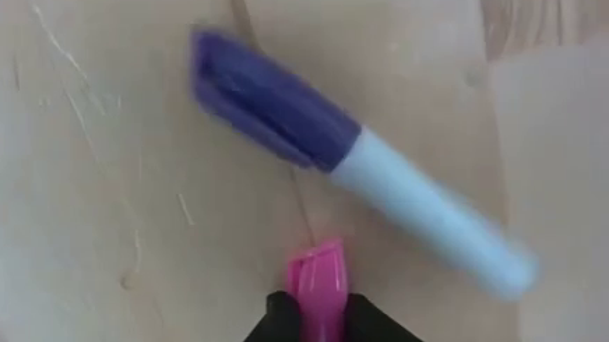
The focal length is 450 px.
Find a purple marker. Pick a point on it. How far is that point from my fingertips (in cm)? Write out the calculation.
Where the fingertips would meet: pixel (321, 309), depth ≈ 10.9 cm
Purple marker: pixel (246, 90), depth ≈ 9.1 cm
Ahead = object depth - fingertip depth = 9.1 - 10.9 = -1.8 cm
Right of the fingertips ≈ -1.7 cm
Down from the fingertips ≈ -4.7 cm
Total distance = √(ahead² + right² + down²) = √((-1.8)² + (-1.7)² + (-4.7)²) = 5.3 cm
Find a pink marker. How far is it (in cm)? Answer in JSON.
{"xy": [319, 277], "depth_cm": 10.0}
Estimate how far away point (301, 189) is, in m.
0.101
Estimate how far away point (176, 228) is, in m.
0.109
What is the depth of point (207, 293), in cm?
11.5
